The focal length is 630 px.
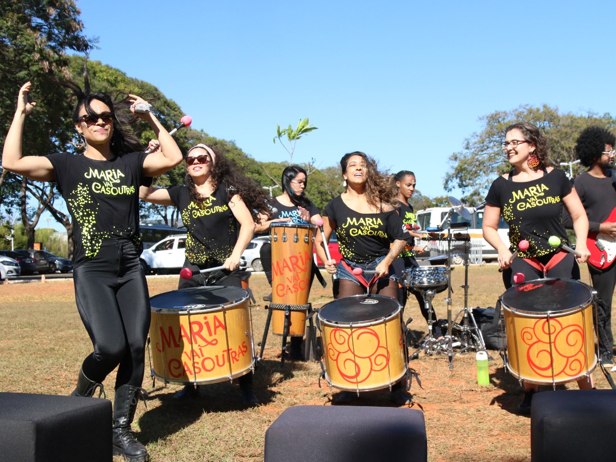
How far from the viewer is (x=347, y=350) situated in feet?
14.7

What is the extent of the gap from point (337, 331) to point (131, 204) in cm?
166

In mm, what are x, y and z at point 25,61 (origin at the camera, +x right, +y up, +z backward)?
(-9066, 5436, -20438)

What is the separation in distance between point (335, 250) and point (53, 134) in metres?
23.2

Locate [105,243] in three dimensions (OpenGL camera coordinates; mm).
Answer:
(-1257, -80, -3940)

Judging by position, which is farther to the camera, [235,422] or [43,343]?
[43,343]

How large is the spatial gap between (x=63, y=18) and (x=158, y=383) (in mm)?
18780

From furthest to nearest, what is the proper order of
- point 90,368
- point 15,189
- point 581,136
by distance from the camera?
point 15,189 → point 581,136 → point 90,368

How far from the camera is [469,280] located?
724 inches

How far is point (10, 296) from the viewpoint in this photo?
17.0m

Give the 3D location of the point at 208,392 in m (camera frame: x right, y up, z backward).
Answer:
(-0.89, -1.45, -5.71)

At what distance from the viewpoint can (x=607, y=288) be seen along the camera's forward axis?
20.5 feet

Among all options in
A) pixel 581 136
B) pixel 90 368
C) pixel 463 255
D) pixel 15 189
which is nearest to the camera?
pixel 90 368

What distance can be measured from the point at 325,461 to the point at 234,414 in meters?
2.76

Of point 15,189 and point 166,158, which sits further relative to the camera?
point 15,189

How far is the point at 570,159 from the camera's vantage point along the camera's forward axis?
37.4 meters

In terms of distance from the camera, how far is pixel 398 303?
4.67m

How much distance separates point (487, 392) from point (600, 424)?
3.31m

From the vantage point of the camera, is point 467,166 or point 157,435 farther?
point 467,166

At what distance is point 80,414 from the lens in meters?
2.48

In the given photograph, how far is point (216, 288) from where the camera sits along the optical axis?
4.88 meters

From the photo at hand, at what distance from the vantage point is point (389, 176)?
568 centimetres

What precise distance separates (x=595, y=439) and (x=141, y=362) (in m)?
2.75
